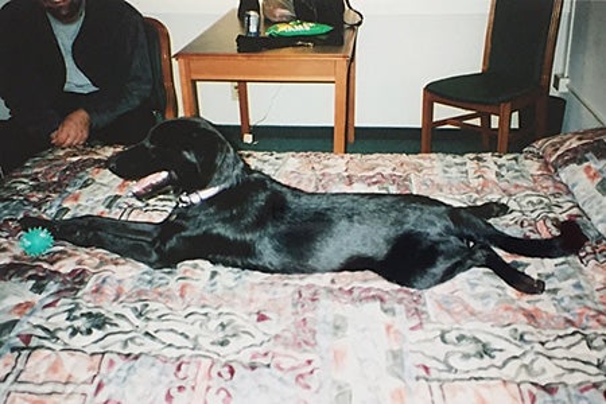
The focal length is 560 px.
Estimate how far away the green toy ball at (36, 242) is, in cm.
140.2
